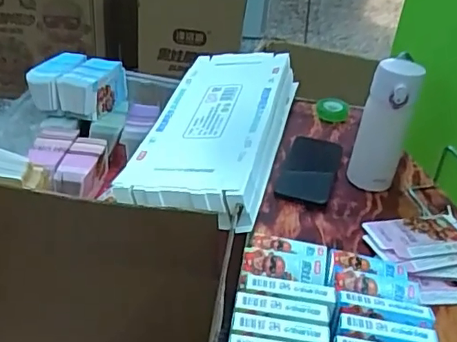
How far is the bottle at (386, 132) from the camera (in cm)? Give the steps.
Opposite edges: (405, 58), (365, 190)
Real size across the line of sight ~ 19.6 cm
Size in the image = sqrt((405 - 365)**2 + (190 - 58)**2) = 138 px
Focal length ~ 550 px
Distance from the camera = focal length * real size / size in the image = 550 * 19.6 / 138 = 78.1 cm
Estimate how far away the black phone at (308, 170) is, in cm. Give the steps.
Opposite edges: (317, 139), (299, 201)
Real size across the line of sight ~ 9.8 cm
Size in the image = sqrt((317 - 299)**2 + (201 - 139)**2) = 65 px
Distance from the camera = focal length * real size / size in the image = 550 * 9.8 / 65 = 82.9 cm
